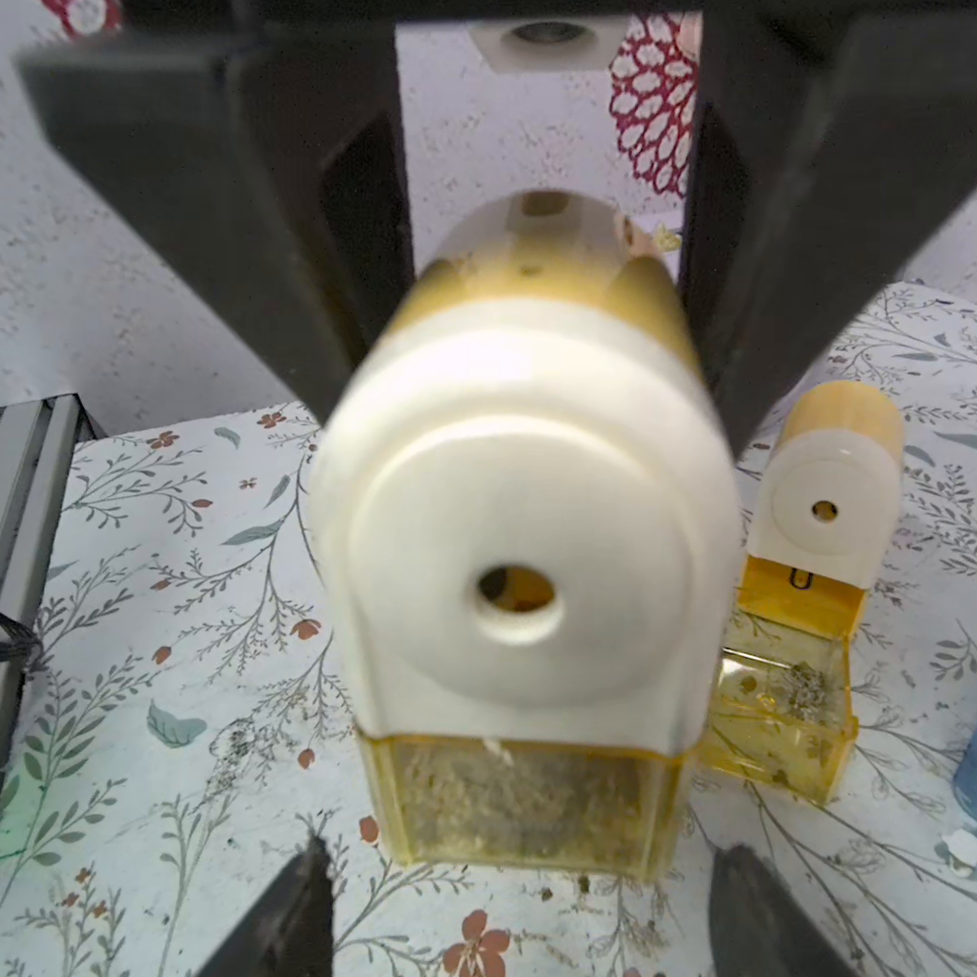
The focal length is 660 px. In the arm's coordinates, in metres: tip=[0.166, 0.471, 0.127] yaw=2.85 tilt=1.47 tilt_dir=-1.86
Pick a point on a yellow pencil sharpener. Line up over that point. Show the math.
Yellow pencil sharpener: pixel (524, 510)
Spot straight below the gripper: (528, 896)
Error right in the picture: about 0.002 m
Error up in the picture: about 0.000 m
Picture right, in the arm's axes = (cos(yaw), sin(yaw)) = (cos(2.85), sin(2.85)) = (-0.958, 0.287)
Picture up, in the arm's axes = (-sin(yaw), cos(yaw)) = (-0.287, -0.958)
Move = error right * picture right + error up * picture up = 0.002 * (-0.958, 0.287) + 0.000 * (-0.287, -0.958) = (-0.002, 0.001) m
New position = tip + move = (0.166, 0.471) + (-0.002, 0.001) = (0.164, 0.472) m
Distance to move = sqrt((-0.002)^2 + 0.001^2) = 0.002 m
Lined up to begin with (within 0.02 m)? 0.002 < 0.02, so yes
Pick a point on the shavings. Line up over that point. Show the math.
Shavings: pixel (487, 787)
Spot straight below the gripper: (528, 896)
Error right in the picture: about -0.005 m
Error up in the picture: about 0.006 m
Picture right, in the arm's axes = (cos(yaw), sin(yaw)) = (cos(2.85), sin(2.85)) = (-0.958, 0.287)
Picture up, in the arm's axes = (-sin(yaw), cos(yaw)) = (-0.287, -0.958)
Move = error right * picture right + error up * picture up = -0.005 * (-0.958, 0.287) + 0.006 * (-0.287, -0.958) = (0.003, -0.007) m
New position = tip + move = (0.166, 0.471) + (0.003, -0.007) = (0.169, 0.464) m
Distance to move = sqrt(0.003^2 + (-0.007)^2) = 0.008 m
Lined up to begin with (within 0.02 m)? 0.008 < 0.02, so yes
